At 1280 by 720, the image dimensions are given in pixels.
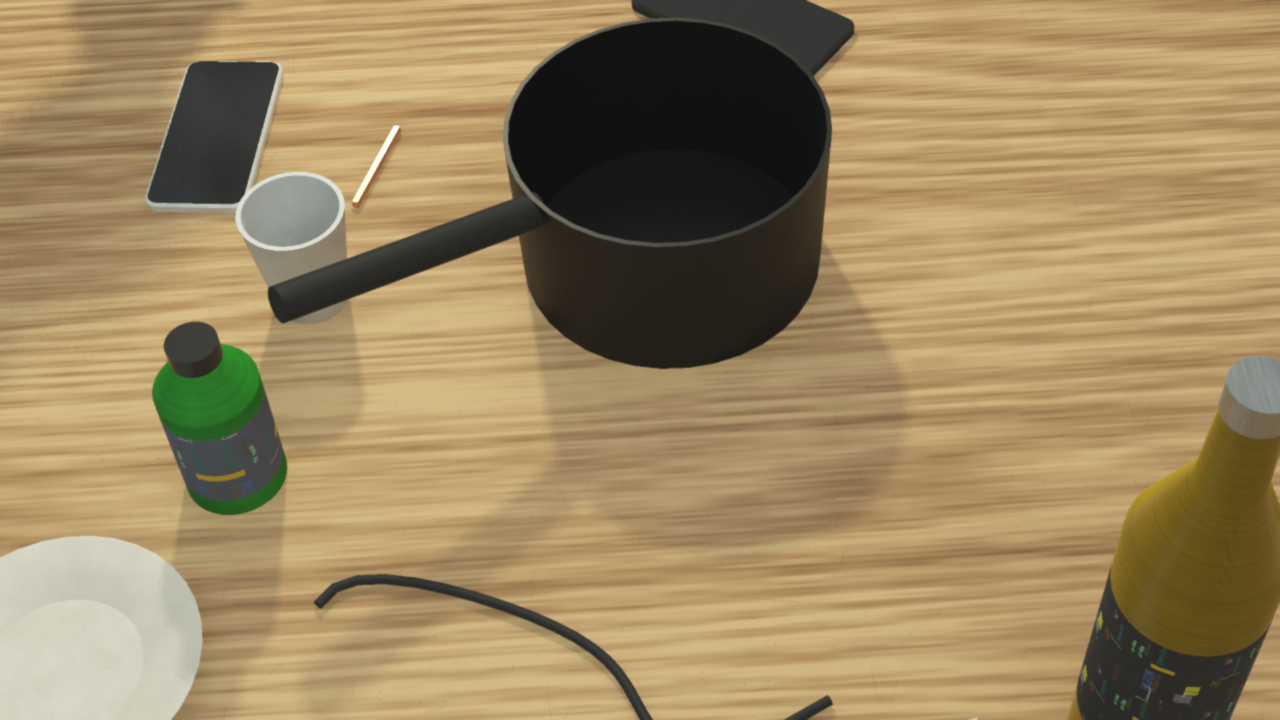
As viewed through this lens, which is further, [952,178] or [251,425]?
[952,178]

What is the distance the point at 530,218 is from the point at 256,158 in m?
0.280

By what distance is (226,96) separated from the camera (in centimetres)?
131.9

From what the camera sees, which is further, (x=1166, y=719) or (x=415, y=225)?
(x=415, y=225)

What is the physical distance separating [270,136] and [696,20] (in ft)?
1.057

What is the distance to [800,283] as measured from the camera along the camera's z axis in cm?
115.6

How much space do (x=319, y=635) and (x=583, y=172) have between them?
383 millimetres

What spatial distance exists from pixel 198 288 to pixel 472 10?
316mm

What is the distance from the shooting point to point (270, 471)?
109.1 cm

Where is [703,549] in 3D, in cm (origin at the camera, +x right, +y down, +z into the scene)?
(3.7, 10.9, 107.1)

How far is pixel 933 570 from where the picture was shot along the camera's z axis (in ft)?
3.464

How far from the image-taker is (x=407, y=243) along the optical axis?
3.458 ft

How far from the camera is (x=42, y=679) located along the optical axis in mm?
1028

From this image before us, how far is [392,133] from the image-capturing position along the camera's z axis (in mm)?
1292

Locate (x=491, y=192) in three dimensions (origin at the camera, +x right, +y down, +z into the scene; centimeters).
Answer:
(-10.1, -11.4, 126.0)

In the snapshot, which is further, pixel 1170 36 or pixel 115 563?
pixel 1170 36

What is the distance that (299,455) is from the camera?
1.125 meters
